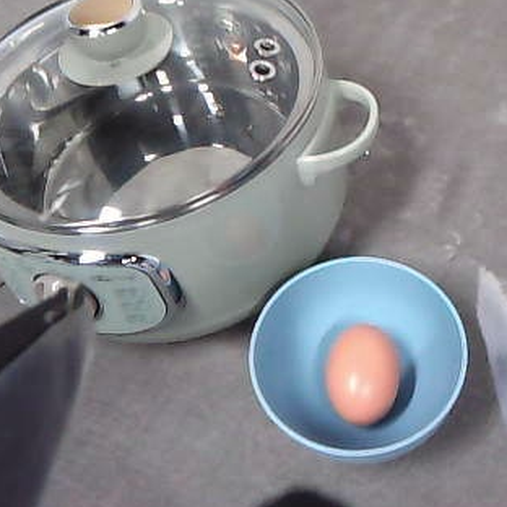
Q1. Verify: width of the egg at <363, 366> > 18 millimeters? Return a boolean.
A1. true

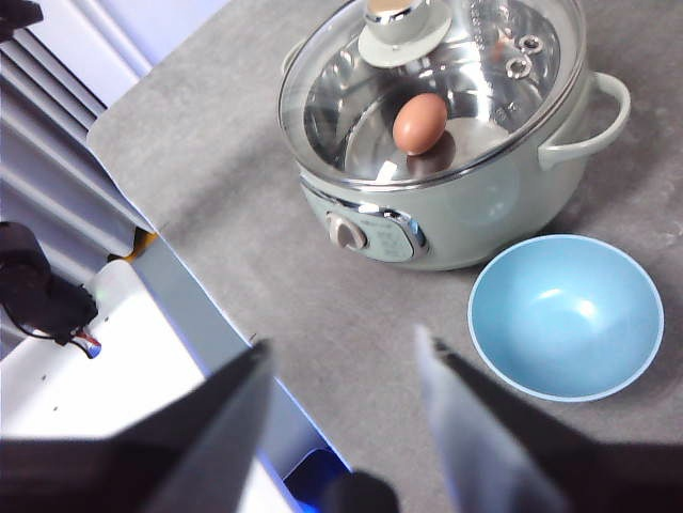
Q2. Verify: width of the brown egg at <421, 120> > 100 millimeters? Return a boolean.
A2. false

